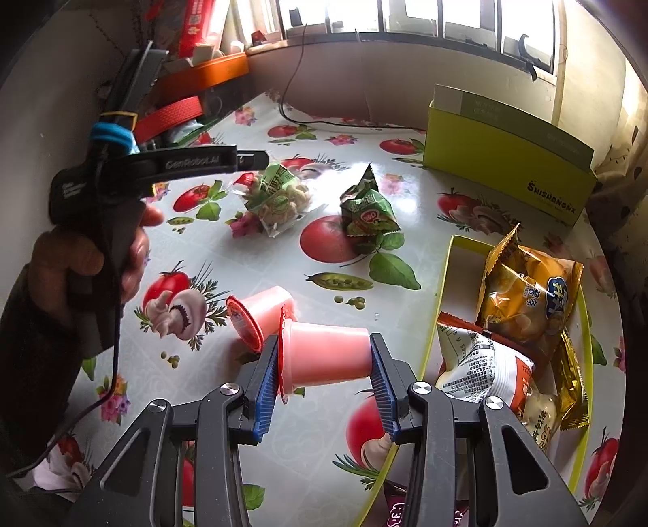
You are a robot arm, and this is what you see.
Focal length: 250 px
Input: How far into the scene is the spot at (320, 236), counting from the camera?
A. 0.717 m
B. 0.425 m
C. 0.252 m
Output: C
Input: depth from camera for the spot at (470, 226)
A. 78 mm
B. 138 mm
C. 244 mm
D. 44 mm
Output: C
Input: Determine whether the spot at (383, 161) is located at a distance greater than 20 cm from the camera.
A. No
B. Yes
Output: B
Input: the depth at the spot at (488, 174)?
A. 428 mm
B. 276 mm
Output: B
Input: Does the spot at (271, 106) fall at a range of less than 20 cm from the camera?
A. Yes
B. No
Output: B
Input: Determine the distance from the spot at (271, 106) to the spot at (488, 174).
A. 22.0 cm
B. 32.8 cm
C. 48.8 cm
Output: C
